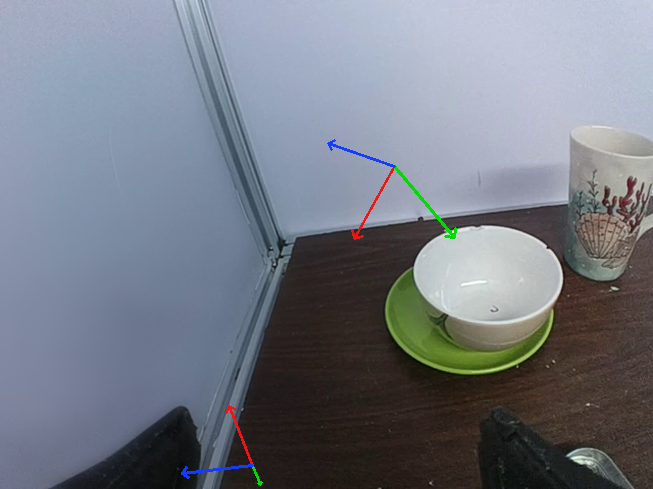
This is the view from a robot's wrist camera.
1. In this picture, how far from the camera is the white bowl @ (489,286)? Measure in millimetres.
The white bowl @ (489,286) sits about 290 millimetres away.
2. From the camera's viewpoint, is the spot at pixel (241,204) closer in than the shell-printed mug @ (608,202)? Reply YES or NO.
NO.
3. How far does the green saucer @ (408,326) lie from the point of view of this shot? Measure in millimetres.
290 millimetres, roughly.
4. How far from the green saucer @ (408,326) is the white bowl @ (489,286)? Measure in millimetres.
approx 83 millimetres
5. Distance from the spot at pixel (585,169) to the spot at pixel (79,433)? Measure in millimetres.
I'd say 437 millimetres.
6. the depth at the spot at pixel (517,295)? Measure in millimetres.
267 millimetres from the camera.
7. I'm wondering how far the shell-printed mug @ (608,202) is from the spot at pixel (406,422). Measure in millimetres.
Straight line: 251 millimetres.
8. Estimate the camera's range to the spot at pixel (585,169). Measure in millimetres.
Looks like 240 millimetres.
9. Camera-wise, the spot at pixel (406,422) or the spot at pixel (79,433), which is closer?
Closer: the spot at pixel (79,433)
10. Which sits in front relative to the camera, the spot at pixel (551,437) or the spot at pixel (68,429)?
The spot at pixel (68,429) sits closer.
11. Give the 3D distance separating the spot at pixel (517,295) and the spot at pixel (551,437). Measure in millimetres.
About 125 millimetres apart.
